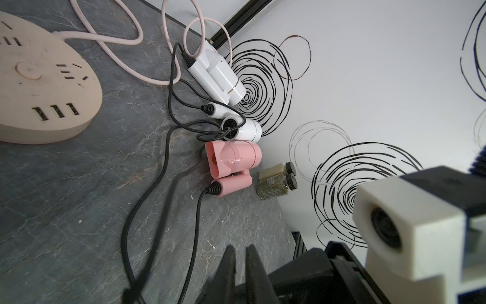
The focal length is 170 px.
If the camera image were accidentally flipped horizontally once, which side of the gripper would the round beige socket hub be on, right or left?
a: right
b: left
a

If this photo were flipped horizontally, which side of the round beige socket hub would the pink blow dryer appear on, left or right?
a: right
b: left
b

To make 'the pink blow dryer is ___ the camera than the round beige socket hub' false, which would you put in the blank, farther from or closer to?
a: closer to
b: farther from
a

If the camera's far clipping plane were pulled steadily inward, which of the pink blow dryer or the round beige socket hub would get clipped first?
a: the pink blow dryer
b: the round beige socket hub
a

